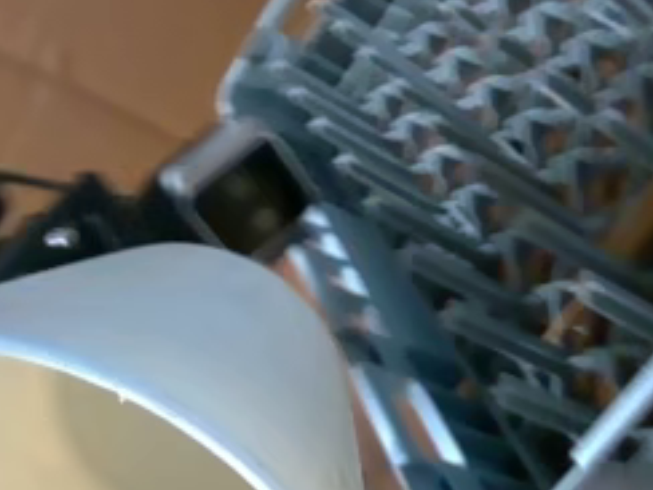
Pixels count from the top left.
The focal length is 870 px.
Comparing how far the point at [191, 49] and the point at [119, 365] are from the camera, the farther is the point at [191, 49].
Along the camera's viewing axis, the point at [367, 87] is 0.680 metres out.
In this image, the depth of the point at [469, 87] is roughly 0.576 metres.
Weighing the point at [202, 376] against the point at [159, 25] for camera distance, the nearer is the point at [202, 376].
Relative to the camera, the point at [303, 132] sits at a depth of 0.675 metres.
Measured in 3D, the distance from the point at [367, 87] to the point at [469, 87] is 0.122 metres.
